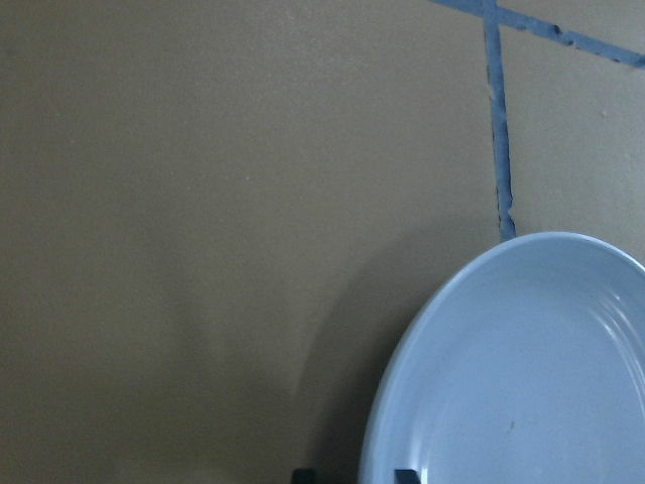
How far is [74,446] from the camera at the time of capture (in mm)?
170

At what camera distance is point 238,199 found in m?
0.203

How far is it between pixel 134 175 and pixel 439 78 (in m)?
0.164

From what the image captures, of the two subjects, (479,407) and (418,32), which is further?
(418,32)

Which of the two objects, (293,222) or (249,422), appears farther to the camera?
(293,222)

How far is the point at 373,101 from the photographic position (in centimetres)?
23.5

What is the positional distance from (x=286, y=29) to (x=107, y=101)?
91 millimetres

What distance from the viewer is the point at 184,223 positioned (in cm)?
19.4

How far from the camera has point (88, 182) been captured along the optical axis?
0.609ft

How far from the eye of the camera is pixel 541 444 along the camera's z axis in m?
0.216

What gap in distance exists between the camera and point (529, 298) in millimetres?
217

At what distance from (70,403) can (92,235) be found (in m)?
0.063

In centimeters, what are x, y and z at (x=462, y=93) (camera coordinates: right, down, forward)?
(7.6, -8.3, 25.6)

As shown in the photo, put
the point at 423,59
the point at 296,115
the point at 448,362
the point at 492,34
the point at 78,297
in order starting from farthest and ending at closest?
the point at 492,34 → the point at 423,59 → the point at 296,115 → the point at 448,362 → the point at 78,297

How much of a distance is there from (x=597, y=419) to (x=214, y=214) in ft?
0.687

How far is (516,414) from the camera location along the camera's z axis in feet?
0.698

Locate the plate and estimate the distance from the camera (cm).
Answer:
(524, 374), 21.7 cm

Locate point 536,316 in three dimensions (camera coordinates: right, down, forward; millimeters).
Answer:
(101, 34, 221)
